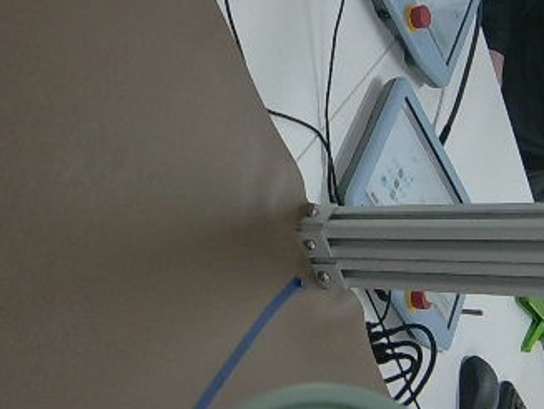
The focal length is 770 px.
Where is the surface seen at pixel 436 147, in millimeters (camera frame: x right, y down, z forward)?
(210, -73, 982)

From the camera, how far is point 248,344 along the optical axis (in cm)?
55.8

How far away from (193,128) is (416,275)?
0.196 metres

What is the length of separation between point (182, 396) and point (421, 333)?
1.591 ft

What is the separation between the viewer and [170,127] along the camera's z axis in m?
0.499

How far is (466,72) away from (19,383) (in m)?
0.881

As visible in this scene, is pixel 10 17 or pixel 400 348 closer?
pixel 10 17

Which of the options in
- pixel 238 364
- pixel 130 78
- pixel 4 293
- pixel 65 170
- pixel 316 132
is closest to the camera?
pixel 4 293

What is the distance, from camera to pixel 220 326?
1.752 feet

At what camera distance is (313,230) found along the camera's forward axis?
0.596 metres

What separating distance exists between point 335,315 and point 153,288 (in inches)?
8.23

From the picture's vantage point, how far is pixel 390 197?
89.3 centimetres

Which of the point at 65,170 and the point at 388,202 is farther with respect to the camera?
the point at 388,202

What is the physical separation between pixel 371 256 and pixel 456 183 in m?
0.483

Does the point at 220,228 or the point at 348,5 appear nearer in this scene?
the point at 220,228

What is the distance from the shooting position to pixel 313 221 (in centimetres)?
59.7

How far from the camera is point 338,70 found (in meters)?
0.862

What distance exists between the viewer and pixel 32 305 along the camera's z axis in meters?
0.416

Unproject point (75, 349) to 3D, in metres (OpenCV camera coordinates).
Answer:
(-0.110, 0.081, 0.439)

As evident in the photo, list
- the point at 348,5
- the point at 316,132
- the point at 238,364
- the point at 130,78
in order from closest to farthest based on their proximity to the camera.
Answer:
the point at 130,78, the point at 238,364, the point at 316,132, the point at 348,5

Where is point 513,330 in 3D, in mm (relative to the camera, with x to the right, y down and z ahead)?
(384, 199, 1254)

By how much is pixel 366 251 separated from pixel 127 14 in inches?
9.66

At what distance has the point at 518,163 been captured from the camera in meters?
1.298
